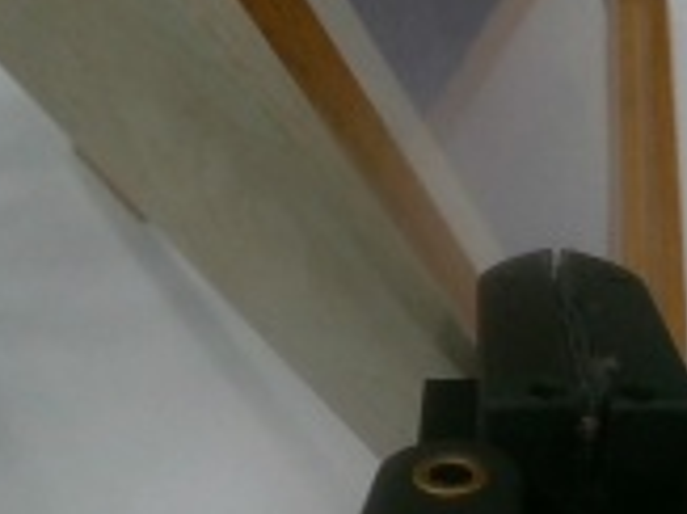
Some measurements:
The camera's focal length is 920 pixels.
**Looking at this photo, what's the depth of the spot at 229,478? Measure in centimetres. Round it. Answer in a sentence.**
From where the picture was taken, the spot at 229,478 is about 24 centimetres away.

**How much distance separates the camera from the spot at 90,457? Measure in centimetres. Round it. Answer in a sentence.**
The camera sees the spot at 90,457 at a depth of 25 centimetres.

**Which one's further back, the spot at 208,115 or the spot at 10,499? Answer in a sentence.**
Out of the spot at 208,115 and the spot at 10,499, the one further from the camera is the spot at 10,499.

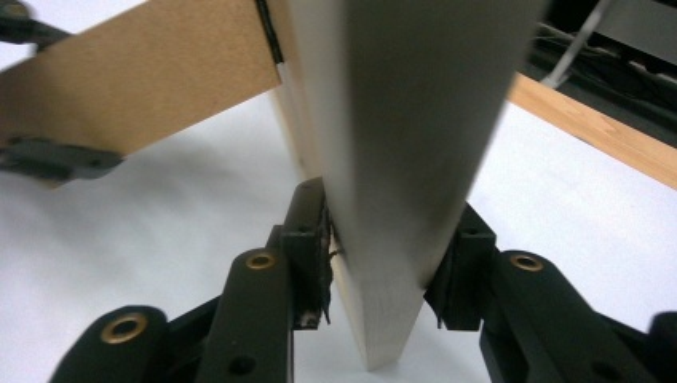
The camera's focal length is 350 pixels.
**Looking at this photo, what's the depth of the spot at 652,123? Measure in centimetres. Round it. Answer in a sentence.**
From where the picture was taken, the spot at 652,123 is about 144 centimetres away.

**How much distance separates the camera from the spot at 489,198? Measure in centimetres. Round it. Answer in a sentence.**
The camera sees the spot at 489,198 at a depth of 25 centimetres.

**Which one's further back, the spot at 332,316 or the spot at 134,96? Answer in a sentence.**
Out of the spot at 332,316 and the spot at 134,96, the one further from the camera is the spot at 332,316.

